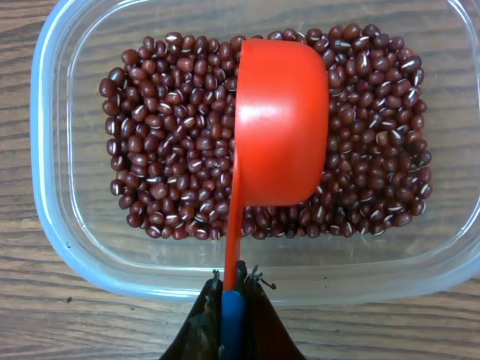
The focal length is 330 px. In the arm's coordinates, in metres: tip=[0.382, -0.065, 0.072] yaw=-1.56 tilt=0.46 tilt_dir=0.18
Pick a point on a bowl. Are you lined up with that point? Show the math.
Bowl: at (352, 280)
Spot straight below the gripper: (255, 247)
Gap right in the image ≈ 0.050 m
Gap up in the image ≈ -0.016 m
Image right, in the arm's axes = (cos(yaw), sin(yaw)) = (cos(-1.56), sin(-1.56)) = (0.011, -1.000)
Image up, in the arm's axes = (-sin(yaw), cos(yaw)) = (1.000, 0.011)
Move = gap right × image right + gap up × image up = 0.050 × (0.011, -1.000) + (-0.016) × (1.000, 0.011) = (-0.015, -0.050) m
Target = tip + move = (0.382, -0.065) + (-0.015, -0.050) = (0.367, -0.115) m
Length of the move = √((-0.015)² + (-0.050)²) = 0.052 m
Lined up (within 0.02 m)? 0.052 ≥ 0.02, so no
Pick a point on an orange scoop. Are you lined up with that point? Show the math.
Orange scoop: at (281, 88)
Spot straight below the gripper: (255, 247)
Gap right in the image ≈ 0.012 m
Gap up in the image ≈ 0.063 m
Image right, in the arm's axes = (cos(yaw), sin(yaw)) = (cos(-1.56), sin(-1.56)) = (0.011, -1.000)
Image up, in the arm's axes = (-sin(yaw), cos(yaw)) = (1.000, 0.011)
Move = gap right × image right + gap up × image up = 0.012 × (0.011, -1.000) + 0.063 × (1.000, 0.011) = (0.063, -0.011) m
Target = tip + move = (0.382, -0.065) + (0.063, -0.011) = (0.445, -0.076) m
Length of the move = √(0.063² + (-0.011)²) = 0.064 m
Lined up (within 0.02 m)? 0.064 ≥ 0.02, so no
